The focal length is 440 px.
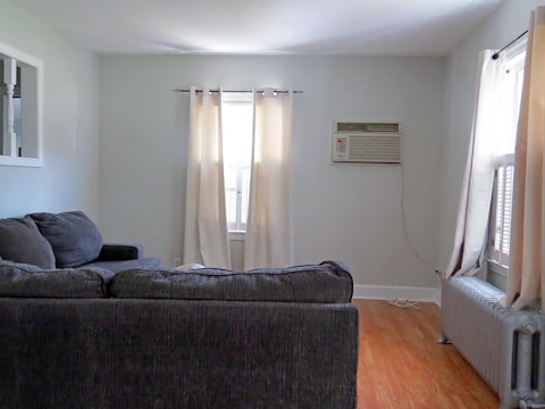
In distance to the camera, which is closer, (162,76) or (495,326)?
(495,326)

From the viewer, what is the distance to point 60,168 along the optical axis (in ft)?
12.5

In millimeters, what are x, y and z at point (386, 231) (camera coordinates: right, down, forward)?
(1140, 267, 4434)

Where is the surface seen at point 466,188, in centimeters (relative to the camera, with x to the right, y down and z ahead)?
(131, -11, 302)

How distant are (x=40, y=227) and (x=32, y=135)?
33.5 inches

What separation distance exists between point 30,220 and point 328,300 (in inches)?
97.9

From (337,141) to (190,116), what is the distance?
148cm

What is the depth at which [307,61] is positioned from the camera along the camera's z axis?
4.37 m

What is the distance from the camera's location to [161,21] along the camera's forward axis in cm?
346

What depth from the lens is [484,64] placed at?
2930 millimetres

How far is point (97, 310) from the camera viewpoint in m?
1.29

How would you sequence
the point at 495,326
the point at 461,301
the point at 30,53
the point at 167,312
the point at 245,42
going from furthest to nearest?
the point at 245,42 → the point at 30,53 → the point at 461,301 → the point at 495,326 → the point at 167,312

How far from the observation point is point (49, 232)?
3060 millimetres

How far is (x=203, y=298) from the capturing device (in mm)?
1336

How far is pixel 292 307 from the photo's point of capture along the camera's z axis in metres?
1.31

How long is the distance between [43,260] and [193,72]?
8.03ft

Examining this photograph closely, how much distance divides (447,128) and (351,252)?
1.50 m

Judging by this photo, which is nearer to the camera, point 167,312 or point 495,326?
point 167,312

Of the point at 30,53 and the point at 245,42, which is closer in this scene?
the point at 30,53

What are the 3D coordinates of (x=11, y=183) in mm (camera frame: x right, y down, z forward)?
(-1908, -154, 3172)

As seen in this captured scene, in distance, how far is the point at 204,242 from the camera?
4.35 m

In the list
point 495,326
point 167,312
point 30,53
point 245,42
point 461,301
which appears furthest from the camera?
point 245,42

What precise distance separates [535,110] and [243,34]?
7.77ft
